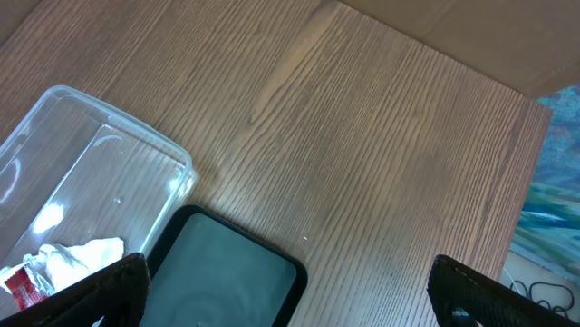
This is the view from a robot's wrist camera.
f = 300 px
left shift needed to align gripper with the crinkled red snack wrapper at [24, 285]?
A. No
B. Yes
B
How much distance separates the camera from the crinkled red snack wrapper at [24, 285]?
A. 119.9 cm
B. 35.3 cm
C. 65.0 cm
B
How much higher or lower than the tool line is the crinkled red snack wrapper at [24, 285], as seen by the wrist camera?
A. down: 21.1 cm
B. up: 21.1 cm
A
